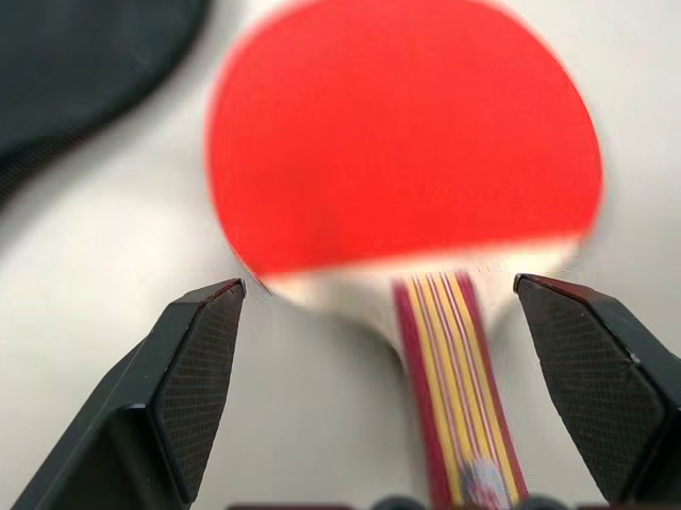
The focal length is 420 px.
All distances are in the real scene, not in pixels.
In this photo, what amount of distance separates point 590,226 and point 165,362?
136 mm

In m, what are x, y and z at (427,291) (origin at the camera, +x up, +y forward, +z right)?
(-0.011, 0.124, 0.027)

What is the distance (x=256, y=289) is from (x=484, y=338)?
7.4 cm

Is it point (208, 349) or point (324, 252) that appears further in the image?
point (324, 252)

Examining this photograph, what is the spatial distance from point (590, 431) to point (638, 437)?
0.039 ft

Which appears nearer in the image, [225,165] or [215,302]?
[215,302]

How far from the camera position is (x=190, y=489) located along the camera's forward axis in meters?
0.069

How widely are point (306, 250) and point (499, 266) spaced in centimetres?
6.1

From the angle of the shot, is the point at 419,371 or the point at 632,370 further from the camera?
the point at 419,371

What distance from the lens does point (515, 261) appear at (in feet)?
0.437

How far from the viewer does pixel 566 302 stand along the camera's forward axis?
0.083 meters

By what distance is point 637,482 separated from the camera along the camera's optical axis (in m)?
0.064

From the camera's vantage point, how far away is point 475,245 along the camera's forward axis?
0.135 m

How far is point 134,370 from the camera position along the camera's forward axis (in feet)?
0.209

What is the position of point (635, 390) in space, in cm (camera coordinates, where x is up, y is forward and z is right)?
(-2.1, 6.4, 4.6)

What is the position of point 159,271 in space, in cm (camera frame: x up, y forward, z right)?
(-0.6, 14.6, -6.1)

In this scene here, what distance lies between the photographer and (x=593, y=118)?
170 mm

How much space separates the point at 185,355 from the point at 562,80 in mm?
164

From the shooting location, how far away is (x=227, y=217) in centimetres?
13.5

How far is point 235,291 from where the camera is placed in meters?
0.099
